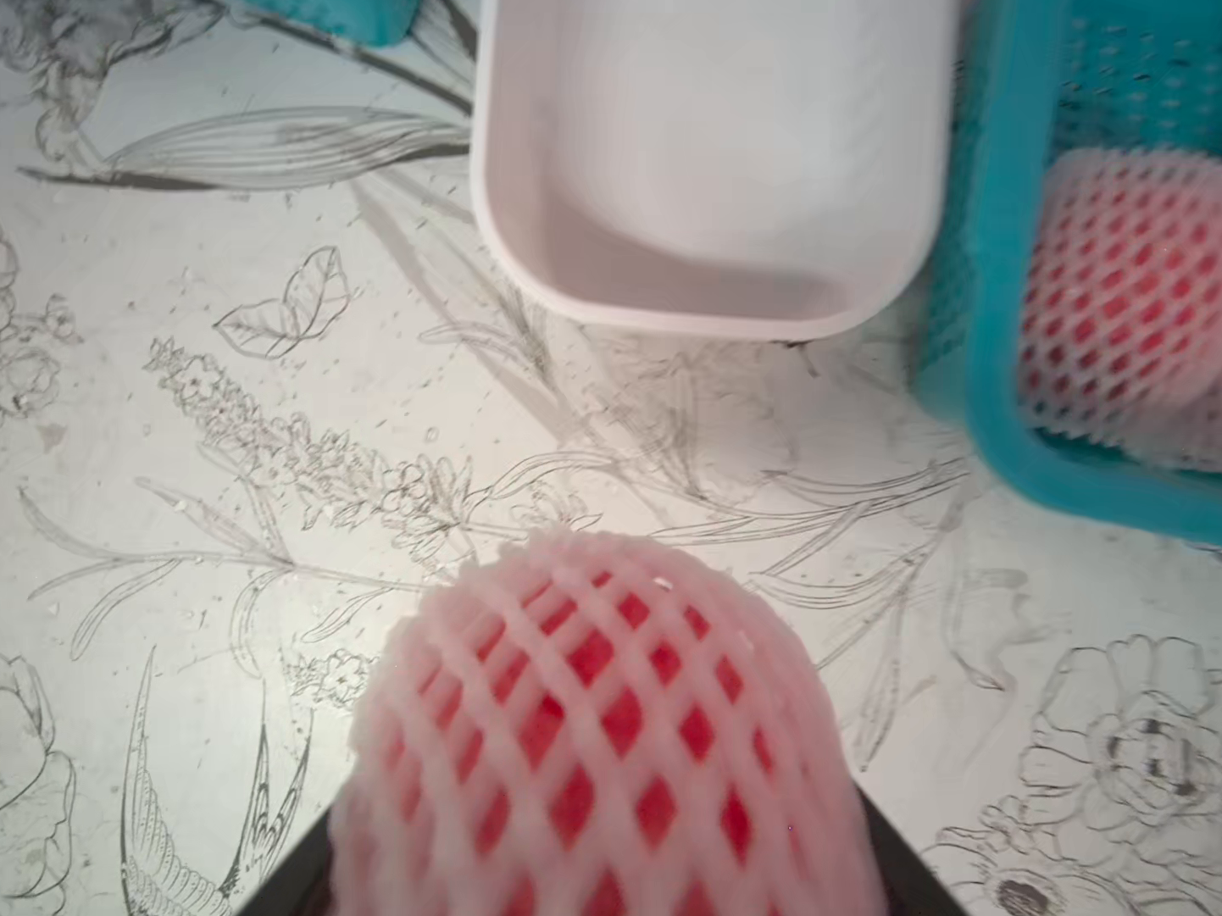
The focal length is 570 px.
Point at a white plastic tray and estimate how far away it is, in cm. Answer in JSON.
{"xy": [715, 104], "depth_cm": 26.4}
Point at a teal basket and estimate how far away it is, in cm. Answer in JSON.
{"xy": [1111, 48], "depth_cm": 25.9}
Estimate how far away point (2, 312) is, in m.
0.269
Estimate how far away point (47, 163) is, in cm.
27.0
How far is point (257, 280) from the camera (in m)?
0.267
